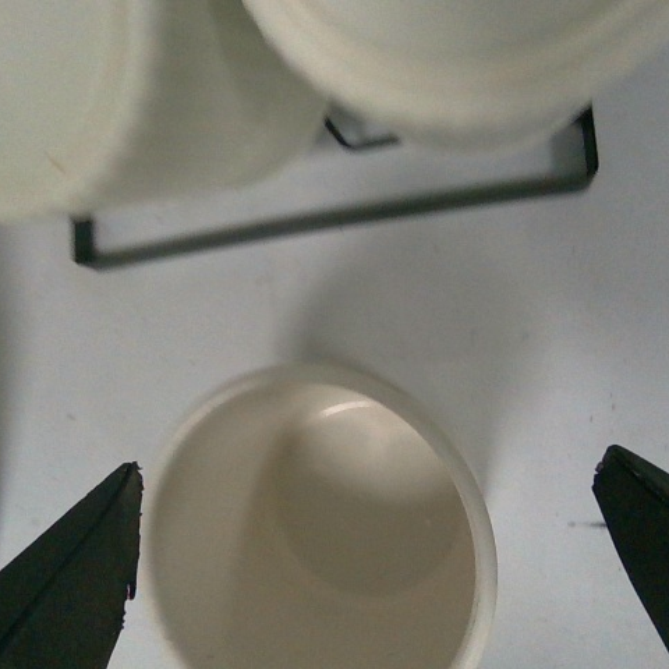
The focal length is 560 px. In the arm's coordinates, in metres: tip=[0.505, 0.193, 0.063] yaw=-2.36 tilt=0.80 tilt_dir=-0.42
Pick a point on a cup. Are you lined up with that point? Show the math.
Cup: at (321, 530)
Going straight down, the gripper lands at: (426, 465)
Gap right in the picture ≈ -0.041 m
Gap up in the picture ≈ -0.026 m
Picture right, in the arm's axes = (cos(yaw), sin(yaw)) = (cos(-2.36), sin(-2.36)) = (-0.710, -0.704)
Picture up, in the arm's axes = (-sin(yaw), cos(yaw)) = (0.704, -0.710)
Move = gap right × picture right + gap up × picture up = -0.041 × (-0.710, -0.704) + (-0.026) × (0.704, -0.710) = (0.011, 0.047) m
Target = tip + move = (0.505, 0.193) + (0.011, 0.047) = (0.516, 0.240) m
Distance to move = √(0.011² + 0.047²) = 0.048 m
Lined up (within 0.02 m)? 0.048 ≥ 0.02, so no
